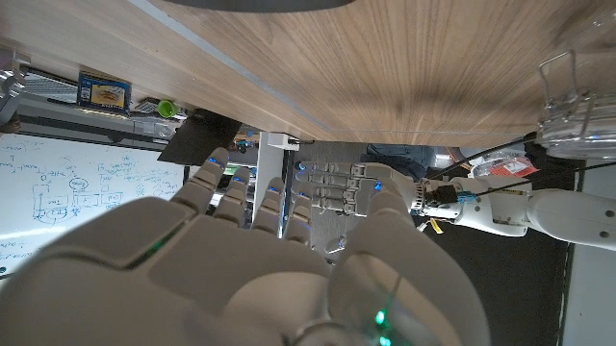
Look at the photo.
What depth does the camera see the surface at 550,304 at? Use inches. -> 47.4 inches
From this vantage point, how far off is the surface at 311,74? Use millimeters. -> 294 millimeters
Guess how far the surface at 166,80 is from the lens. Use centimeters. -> 37.9 centimeters
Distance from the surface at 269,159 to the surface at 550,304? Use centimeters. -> 196.5 centimeters
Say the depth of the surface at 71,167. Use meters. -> 1.301 meters
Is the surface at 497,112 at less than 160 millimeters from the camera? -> no
